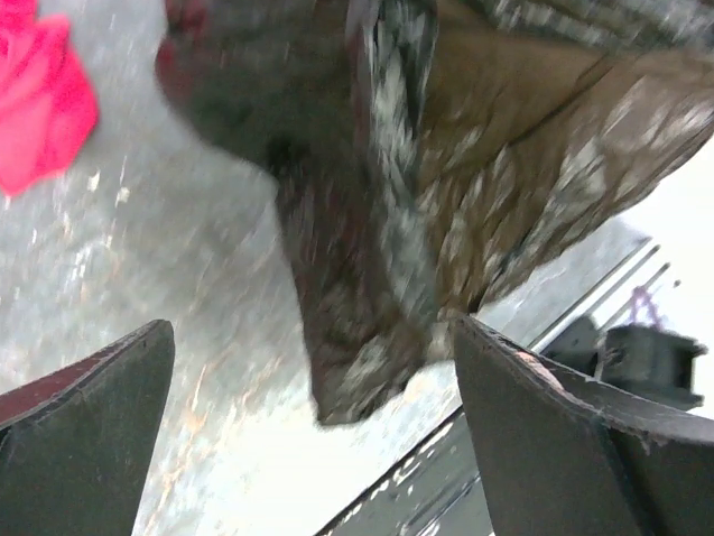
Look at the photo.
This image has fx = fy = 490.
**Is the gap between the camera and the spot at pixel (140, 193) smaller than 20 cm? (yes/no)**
no

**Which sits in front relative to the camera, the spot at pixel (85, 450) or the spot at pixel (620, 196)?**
spot at pixel (85, 450)

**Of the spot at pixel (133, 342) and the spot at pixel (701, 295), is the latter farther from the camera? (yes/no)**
yes

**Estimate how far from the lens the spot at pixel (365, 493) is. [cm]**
43.9

